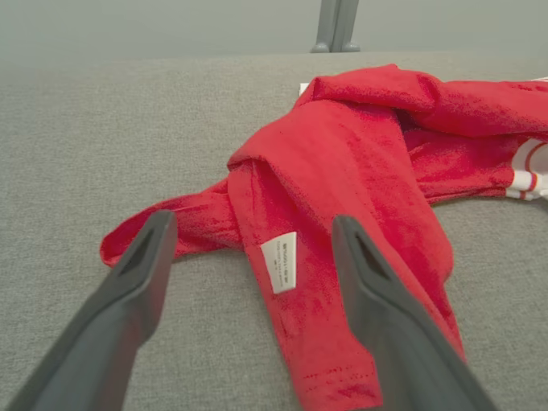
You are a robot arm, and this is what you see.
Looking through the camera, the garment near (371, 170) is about 23.0 cm away.
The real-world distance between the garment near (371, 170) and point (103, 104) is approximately 24.9 cm.
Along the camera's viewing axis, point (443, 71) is 44.0 cm out.
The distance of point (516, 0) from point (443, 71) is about 60.8 cm.
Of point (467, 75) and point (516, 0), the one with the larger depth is point (516, 0).
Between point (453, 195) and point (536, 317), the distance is 8.5 cm.
